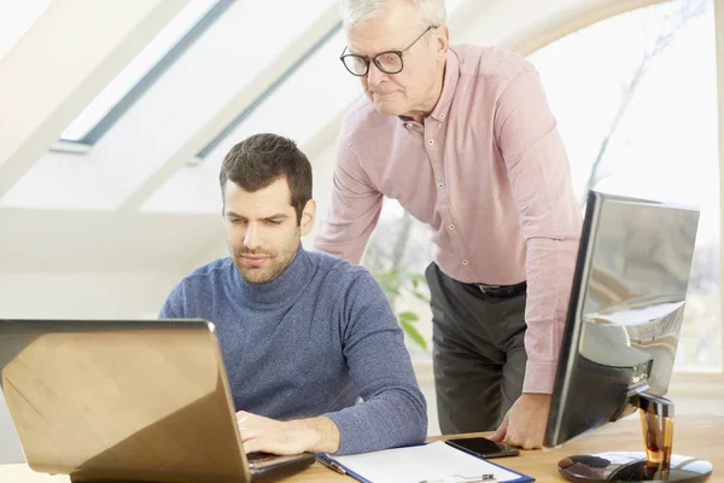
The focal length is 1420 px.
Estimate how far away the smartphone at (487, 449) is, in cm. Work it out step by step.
Edges: (445, 441), (519, 453)
True size across the view: about 11.4 cm
Size in the image = sqrt((519 - 445)^2 + (453 - 441)^2) = 75 px
Depth = focal length * true size / size in the image = 1420 * 11.4 / 75 = 215.8 cm
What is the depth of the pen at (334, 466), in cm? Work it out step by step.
Edges: (318, 456), (347, 474)
True size across the view: about 4.8 cm
Size in the image = sqrt((347 - 318)^2 + (474 - 456)^2) = 34 px
Depth = focal length * true size / size in the image = 1420 * 4.8 / 34 = 200.5 cm
